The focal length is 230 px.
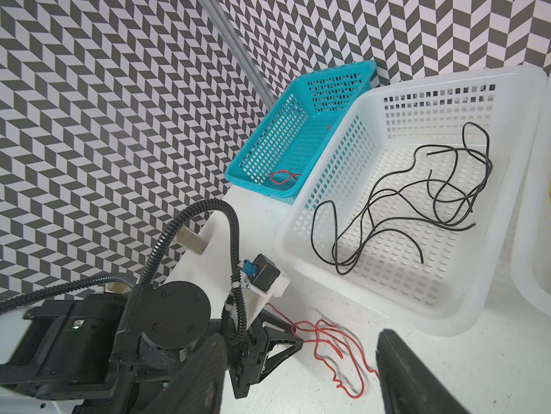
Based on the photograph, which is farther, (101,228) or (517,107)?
(101,228)

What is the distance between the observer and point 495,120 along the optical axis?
12.77 inches

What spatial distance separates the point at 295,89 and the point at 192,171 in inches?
15.28

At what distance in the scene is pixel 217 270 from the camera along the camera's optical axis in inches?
22.38

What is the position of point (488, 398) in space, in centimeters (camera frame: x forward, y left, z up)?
(22.1, -22.1, -18.6)

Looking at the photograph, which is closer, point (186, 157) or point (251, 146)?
point (251, 146)

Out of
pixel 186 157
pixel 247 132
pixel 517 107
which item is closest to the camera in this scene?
pixel 517 107

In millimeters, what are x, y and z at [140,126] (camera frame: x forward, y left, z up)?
(627, 349, 195)

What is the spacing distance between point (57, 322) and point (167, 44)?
65.0 cm

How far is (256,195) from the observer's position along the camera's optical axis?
676 millimetres

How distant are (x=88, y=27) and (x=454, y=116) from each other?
742 millimetres

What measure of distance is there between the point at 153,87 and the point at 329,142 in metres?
0.498

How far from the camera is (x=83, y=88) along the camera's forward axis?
1.779ft

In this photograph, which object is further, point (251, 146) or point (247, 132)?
point (247, 132)

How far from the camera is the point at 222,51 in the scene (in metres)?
0.719

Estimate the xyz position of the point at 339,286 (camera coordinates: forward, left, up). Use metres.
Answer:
(0.281, -0.081, -0.093)

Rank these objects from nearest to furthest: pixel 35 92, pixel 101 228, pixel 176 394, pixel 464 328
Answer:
pixel 176 394
pixel 464 328
pixel 35 92
pixel 101 228

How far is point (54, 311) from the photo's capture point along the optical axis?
218 millimetres

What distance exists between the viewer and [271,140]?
663mm

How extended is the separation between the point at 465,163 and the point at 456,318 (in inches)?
10.95

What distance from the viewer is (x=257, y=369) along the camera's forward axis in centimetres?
28.7

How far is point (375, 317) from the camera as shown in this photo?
33.1 cm

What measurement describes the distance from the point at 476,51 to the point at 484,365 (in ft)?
1.421
